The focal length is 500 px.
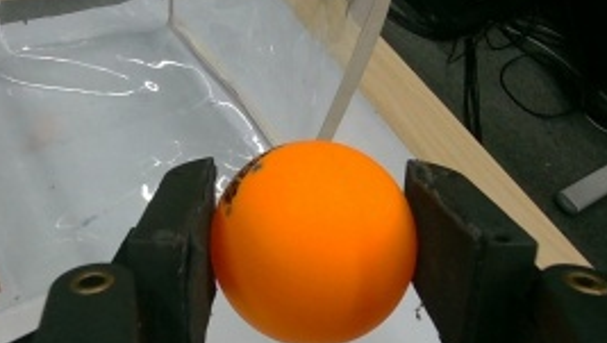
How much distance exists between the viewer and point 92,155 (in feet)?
1.149

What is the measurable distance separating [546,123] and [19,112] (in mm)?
1511

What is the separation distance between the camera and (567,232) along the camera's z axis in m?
1.306

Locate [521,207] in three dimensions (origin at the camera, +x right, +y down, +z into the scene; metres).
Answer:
(0.197, 0.033, 0.462)

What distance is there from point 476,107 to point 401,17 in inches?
15.51

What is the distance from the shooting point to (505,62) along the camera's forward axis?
1659 millimetres

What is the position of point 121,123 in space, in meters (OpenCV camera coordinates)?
(-0.141, -0.037, 0.372)

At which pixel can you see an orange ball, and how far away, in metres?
(312,239), 0.078 metres

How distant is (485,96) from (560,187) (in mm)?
340

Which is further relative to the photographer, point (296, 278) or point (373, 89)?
point (373, 89)

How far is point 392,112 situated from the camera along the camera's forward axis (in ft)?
1.606

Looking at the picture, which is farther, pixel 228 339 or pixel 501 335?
pixel 228 339

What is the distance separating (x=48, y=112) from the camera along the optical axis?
36.0cm

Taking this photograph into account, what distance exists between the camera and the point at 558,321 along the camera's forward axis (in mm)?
63

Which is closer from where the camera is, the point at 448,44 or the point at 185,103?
the point at 185,103

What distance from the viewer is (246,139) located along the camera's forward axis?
0.397 m

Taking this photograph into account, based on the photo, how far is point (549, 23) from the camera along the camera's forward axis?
183.4cm
